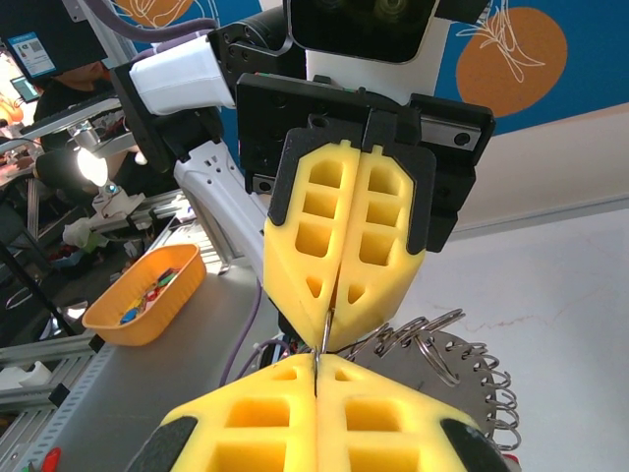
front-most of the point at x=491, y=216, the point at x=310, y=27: The point at x=310, y=27.
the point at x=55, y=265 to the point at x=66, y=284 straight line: 278 mm.
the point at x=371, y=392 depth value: 73 mm.
